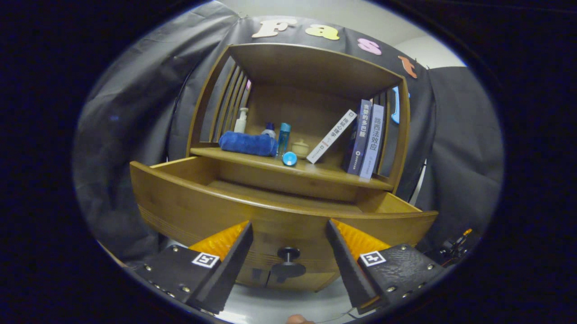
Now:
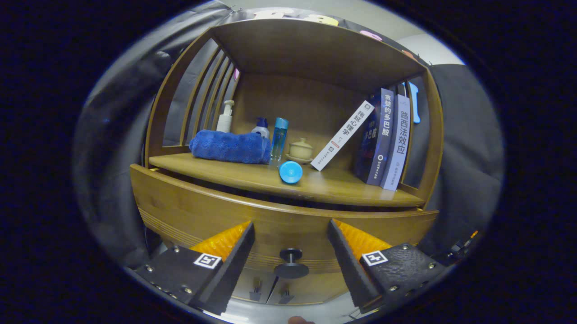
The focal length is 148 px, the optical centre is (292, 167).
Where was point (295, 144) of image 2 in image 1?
[296, 143]
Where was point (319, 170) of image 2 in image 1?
[312, 163]
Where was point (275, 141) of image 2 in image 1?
[280, 141]
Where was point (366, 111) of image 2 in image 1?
[349, 118]
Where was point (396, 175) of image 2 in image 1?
[369, 166]
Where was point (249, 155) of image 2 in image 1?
[262, 150]
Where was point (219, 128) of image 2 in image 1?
[236, 130]
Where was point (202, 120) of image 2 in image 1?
[224, 123]
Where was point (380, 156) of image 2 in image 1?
[358, 152]
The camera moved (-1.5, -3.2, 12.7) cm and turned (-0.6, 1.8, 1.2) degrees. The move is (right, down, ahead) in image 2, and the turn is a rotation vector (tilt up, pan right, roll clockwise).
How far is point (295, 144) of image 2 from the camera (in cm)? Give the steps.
Match in image 1: (296, 143)
Lens distortion: small
With the camera's turn undone = (296, 143) rotated by (0.6, -1.8, -1.2) degrees = (291, 141)
Disparity in x = 291 - 295 = -4 px, too small to triangulate
Depth by eye ~ 41.7 cm
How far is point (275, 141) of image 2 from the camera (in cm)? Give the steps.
Match in image 1: (280, 141)
Lens distortion: small
With the camera's turn undone = (280, 141) rotated by (0.6, -1.8, -1.2) degrees = (275, 140)
Disparity in y = 140 - 141 = -1 px, too small to triangulate
Depth by eye ~ 43.6 cm
